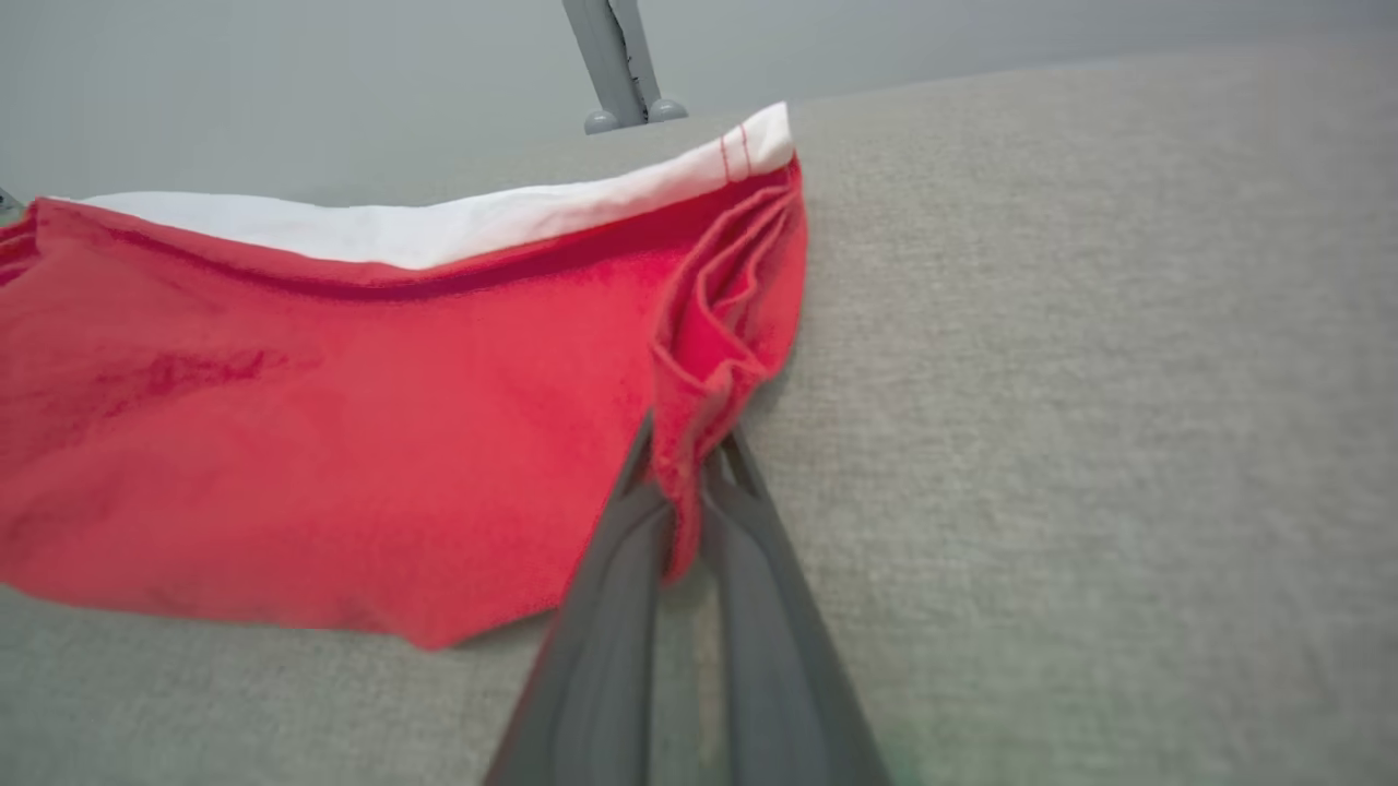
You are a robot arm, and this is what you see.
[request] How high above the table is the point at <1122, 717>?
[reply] roughly 0.0 centimetres
